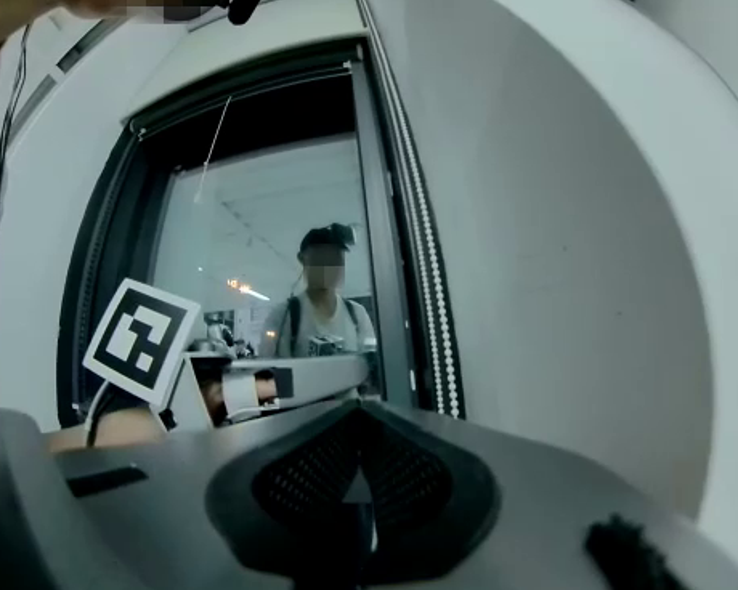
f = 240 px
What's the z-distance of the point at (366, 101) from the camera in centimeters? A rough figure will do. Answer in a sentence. It's about 39 centimetres away.
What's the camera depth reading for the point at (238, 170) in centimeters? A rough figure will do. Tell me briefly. Maybe 60 centimetres.
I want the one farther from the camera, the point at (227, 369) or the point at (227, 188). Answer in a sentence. The point at (227, 188) is deeper.
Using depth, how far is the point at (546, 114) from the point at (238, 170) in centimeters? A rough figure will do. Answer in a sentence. My estimate is 75 centimetres.
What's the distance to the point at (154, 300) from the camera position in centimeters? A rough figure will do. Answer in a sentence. The point at (154, 300) sits about 12 centimetres away.
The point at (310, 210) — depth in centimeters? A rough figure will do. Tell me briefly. 56 centimetres or so.
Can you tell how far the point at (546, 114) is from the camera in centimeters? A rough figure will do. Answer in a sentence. The camera is 7 centimetres from the point at (546, 114).
